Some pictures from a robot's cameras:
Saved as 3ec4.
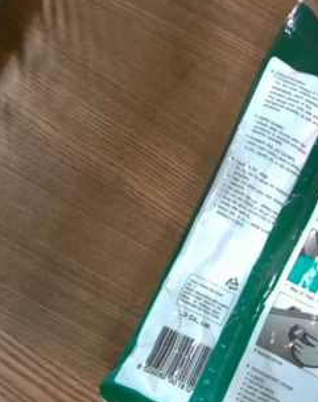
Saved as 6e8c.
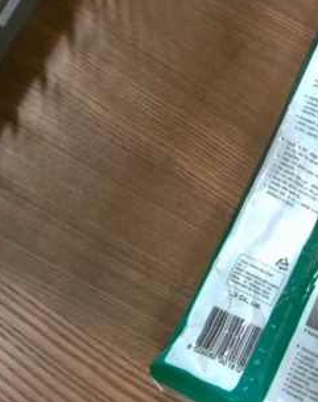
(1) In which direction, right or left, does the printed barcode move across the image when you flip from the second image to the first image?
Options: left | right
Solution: left
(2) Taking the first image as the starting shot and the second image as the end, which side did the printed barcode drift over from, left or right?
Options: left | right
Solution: left
